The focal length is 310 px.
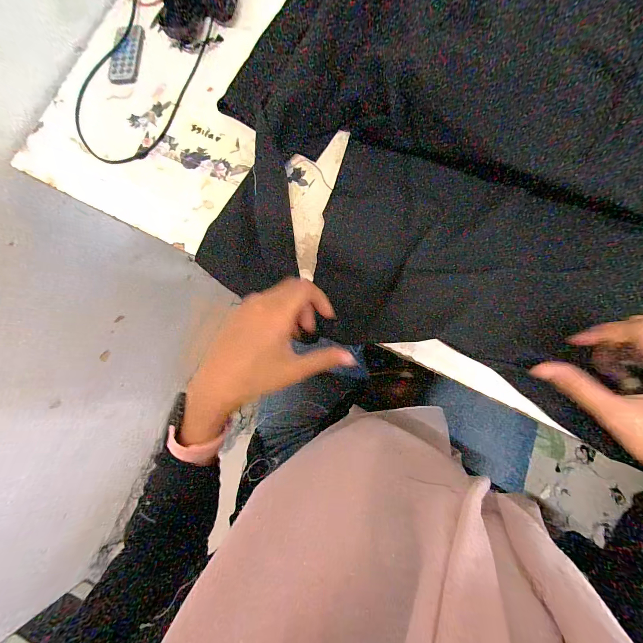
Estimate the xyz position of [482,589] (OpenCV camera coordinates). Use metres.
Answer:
(0.086, 0.144, 0.166)

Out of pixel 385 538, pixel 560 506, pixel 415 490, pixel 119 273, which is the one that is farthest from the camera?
pixel 560 506

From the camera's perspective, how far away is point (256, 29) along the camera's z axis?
406 mm

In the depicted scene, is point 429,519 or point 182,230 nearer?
point 429,519

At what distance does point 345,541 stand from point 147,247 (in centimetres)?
74.0

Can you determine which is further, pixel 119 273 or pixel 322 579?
pixel 119 273

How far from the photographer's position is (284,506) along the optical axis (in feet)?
0.58

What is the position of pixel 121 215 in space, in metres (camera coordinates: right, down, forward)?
(-0.255, -0.135, 0.393)

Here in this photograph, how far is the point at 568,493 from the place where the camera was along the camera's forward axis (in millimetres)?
894

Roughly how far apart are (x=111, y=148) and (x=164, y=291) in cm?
42.3

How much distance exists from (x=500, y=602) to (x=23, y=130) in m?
0.68

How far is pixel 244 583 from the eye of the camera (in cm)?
14.0

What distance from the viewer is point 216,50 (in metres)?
0.41

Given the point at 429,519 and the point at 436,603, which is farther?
the point at 429,519

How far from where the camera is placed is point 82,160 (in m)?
0.41

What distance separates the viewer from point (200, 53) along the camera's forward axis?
401 mm

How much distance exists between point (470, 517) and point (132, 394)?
79.0 centimetres

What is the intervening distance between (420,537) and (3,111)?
0.64 meters

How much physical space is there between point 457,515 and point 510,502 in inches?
4.40

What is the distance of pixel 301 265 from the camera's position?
35.1 cm

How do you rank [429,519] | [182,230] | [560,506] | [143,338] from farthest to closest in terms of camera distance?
[560,506] → [143,338] → [182,230] → [429,519]

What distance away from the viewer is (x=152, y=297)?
2.479 ft

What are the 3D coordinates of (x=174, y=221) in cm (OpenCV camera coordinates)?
(-18.2, -12.3, 38.3)
